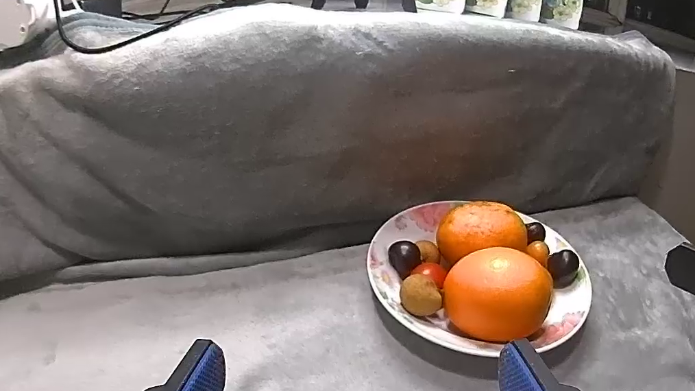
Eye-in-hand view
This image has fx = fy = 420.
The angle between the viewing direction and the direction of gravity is 59 degrees.
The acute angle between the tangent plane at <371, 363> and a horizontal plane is 0 degrees.
